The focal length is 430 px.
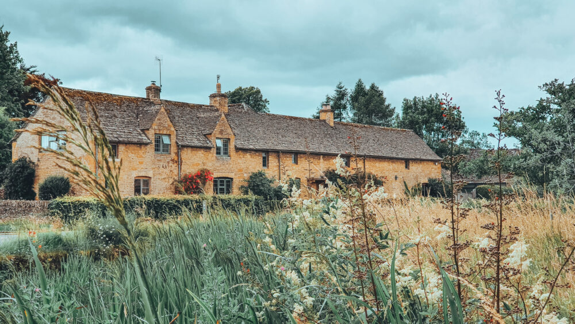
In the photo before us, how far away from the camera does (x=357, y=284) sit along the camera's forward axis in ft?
9.14

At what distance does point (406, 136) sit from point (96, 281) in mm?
41256

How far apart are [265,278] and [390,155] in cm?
3495

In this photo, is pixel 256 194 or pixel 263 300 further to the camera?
pixel 256 194

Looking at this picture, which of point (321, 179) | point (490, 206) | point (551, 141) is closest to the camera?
point (490, 206)

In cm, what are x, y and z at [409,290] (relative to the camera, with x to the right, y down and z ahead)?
(75, 80, 268)

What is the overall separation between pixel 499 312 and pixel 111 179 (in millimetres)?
2126

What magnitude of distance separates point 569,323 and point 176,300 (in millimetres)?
2847

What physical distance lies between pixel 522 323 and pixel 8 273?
7097mm

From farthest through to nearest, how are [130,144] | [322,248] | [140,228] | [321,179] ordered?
1. [321,179]
2. [130,144]
3. [140,228]
4. [322,248]

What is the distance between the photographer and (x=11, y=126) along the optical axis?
3048cm

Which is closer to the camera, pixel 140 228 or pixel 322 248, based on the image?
pixel 322 248

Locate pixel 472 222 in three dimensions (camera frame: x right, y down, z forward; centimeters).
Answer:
(353, 115, 824)

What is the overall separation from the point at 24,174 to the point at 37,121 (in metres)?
27.9

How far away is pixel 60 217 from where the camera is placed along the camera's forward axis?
1748 cm

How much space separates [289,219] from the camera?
15.0ft

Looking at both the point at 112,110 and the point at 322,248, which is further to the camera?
the point at 112,110

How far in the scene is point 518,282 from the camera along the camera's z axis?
226 cm

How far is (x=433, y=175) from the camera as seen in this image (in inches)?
1629

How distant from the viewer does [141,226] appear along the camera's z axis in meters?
9.72

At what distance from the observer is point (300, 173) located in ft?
105

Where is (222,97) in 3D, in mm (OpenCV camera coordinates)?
(-4760, -4738, 31734)

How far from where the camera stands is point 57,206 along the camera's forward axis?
19.0m
